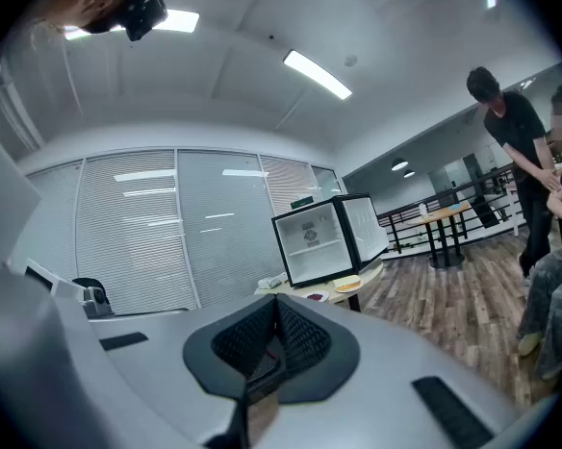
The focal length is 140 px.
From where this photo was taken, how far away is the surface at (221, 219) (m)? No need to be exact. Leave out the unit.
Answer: 1.49
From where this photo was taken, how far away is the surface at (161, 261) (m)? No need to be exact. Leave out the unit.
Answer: 1.04
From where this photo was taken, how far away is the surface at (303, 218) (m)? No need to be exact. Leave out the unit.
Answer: 1.10
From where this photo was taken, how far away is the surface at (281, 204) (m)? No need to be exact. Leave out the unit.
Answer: 2.00
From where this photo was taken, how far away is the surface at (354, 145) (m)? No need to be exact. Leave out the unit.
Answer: 2.86
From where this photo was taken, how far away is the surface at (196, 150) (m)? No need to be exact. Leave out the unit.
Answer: 1.52
